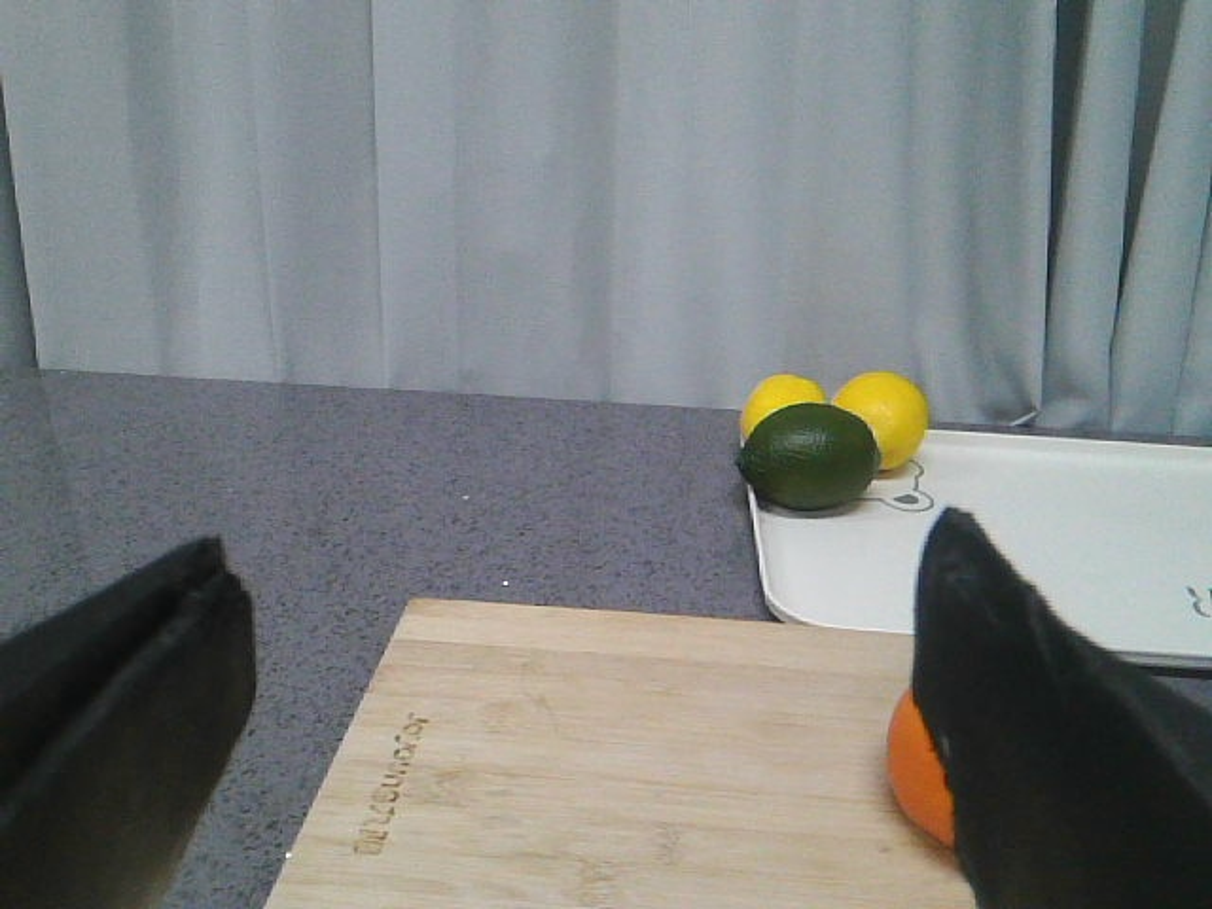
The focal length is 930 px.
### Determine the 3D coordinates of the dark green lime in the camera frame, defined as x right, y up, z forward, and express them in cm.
(12.2, -2.8, 56.1)

